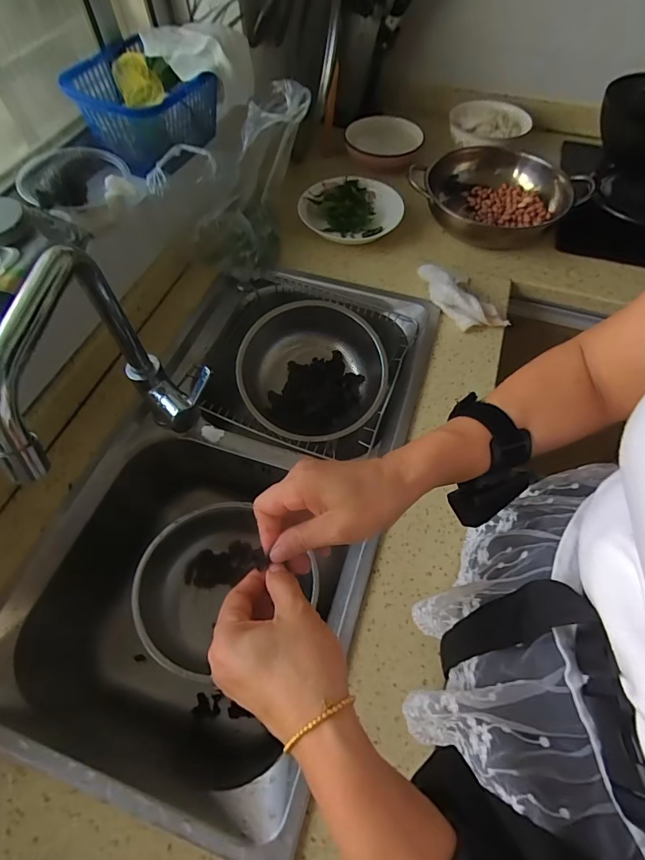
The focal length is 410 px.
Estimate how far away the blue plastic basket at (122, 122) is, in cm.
63.0
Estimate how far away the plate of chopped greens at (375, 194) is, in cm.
80.5
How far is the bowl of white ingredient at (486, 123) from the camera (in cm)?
93.0
